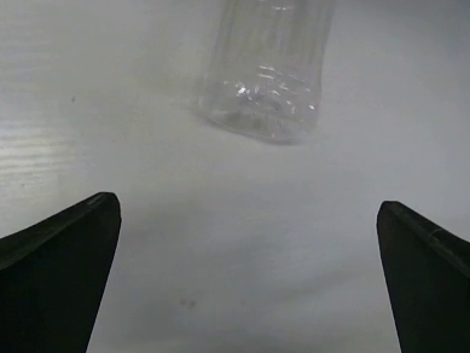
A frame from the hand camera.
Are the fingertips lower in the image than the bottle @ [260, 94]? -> Yep
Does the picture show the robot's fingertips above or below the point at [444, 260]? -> Above
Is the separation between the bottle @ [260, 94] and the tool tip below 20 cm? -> Yep
